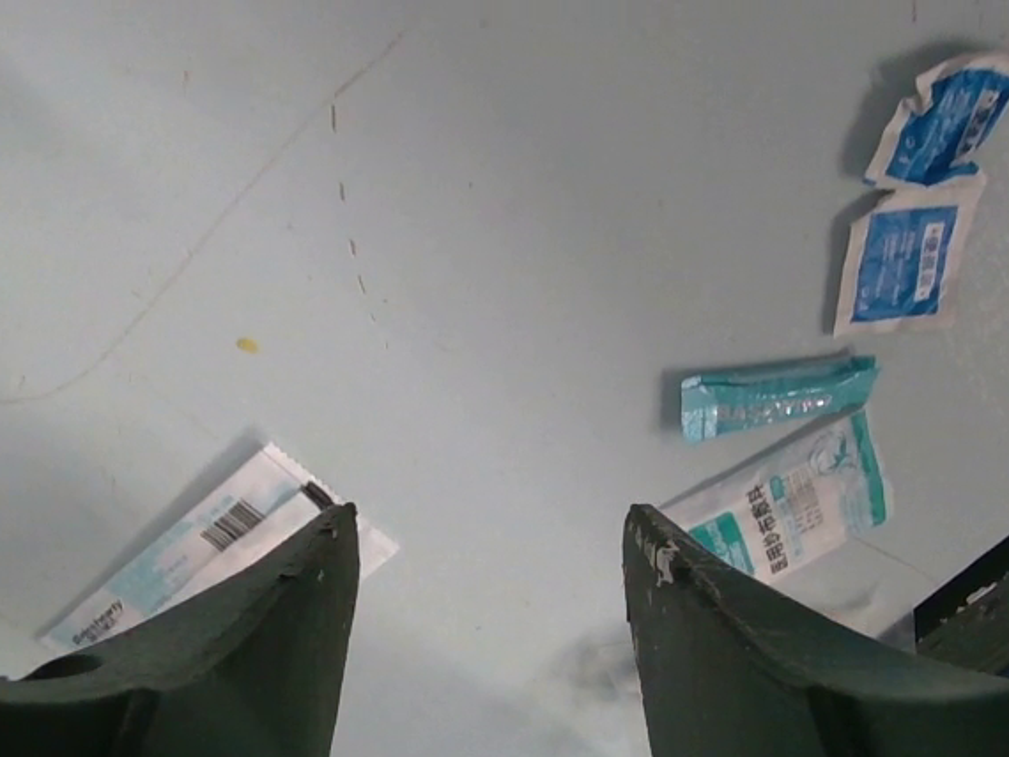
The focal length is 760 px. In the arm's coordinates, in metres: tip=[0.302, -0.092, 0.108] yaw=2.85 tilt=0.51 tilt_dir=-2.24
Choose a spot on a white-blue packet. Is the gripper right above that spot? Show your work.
White-blue packet: pixel (900, 282)
Where the gripper would land: (425, 367)
Offset right in the image ≈ 0.165 m
Offset up in the image ≈ 0.019 m
Image right, in the arm's axes = (cos(yaw), sin(yaw)) = (cos(2.85), sin(2.85)) = (-0.958, 0.287)
Image up, in the arm's axes = (-sin(yaw), cos(yaw)) = (-0.287, -0.958)
Move = offset right × image right + offset up × image up = 0.165 × (-0.958, 0.287) + 0.019 × (-0.287, -0.958) = (-0.164, 0.029) m
Target = tip + move = (0.302, -0.092) + (-0.164, 0.029) = (0.138, -0.063) m
Length of the move = √((-0.164)² + 0.029²) = 0.167 m
Lined up (within 0.02 m)? 0.167 ≥ 0.02, so no
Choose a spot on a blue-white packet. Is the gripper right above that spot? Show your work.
Blue-white packet: pixel (946, 119)
Where the gripper would land: (425, 367)
Offset right in the image ≈ 0.167 m
Offset up in the image ≈ 0.072 m
Image right, in the arm's axes = (cos(yaw), sin(yaw)) = (cos(2.85), sin(2.85)) = (-0.958, 0.287)
Image up, in the arm's axes = (-sin(yaw), cos(yaw)) = (-0.287, -0.958)
Move = offset right × image right + offset up × image up = 0.167 × (-0.958, 0.287) + 0.072 × (-0.287, -0.958) = (-0.181, -0.021) m
Target = tip + move = (0.302, -0.092) + (-0.181, -0.021) = (0.121, -0.113) m
Length of the move = √((-0.181)² + (-0.021)²) = 0.182 m
Lined up (within 0.02 m)? 0.182 ≥ 0.02, so no
